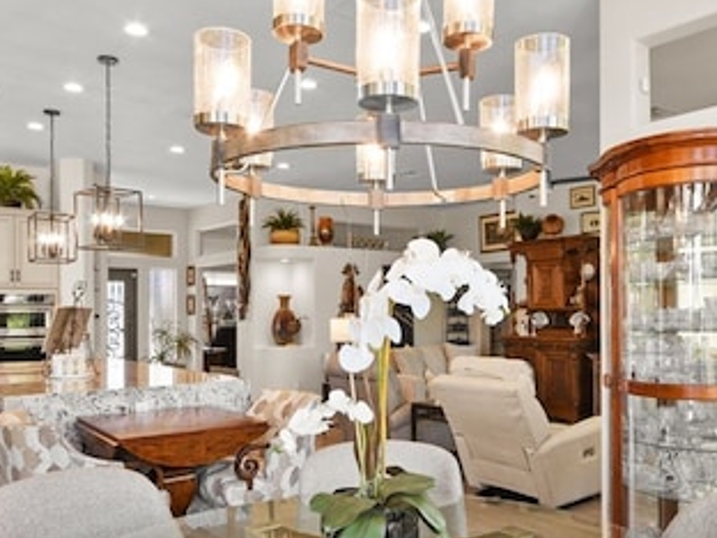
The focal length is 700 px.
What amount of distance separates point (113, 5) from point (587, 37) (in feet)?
8.63

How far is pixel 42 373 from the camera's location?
5.18 meters

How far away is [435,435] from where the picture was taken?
656 centimetres

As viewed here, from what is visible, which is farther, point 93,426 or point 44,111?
point 44,111

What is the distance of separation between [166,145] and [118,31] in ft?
8.99

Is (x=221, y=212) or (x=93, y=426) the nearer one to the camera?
(x=93, y=426)

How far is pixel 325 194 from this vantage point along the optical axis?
267 cm

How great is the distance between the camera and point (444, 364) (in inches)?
336

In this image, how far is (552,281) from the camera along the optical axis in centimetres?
777

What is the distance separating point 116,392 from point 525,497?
2816 millimetres

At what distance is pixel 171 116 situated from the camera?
5.90m

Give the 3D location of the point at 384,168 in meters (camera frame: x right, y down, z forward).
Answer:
(0.10, -0.36, 2.58)

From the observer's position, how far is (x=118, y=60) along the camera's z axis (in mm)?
4665

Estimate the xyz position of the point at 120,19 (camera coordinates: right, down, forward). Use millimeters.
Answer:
(-1293, -1352, 4030)

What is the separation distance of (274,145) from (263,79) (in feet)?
10.9

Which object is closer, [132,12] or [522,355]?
[132,12]

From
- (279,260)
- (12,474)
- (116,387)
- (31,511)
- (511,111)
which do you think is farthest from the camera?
(279,260)

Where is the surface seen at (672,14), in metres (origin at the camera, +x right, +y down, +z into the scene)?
(1.46, -1.17, 3.29)

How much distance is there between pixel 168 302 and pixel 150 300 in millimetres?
277

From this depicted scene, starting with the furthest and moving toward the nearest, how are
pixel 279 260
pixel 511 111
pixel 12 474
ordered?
pixel 279 260
pixel 12 474
pixel 511 111

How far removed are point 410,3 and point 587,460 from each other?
3.72 metres

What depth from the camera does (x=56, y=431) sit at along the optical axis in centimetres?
347

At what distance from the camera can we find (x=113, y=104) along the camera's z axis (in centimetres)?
561
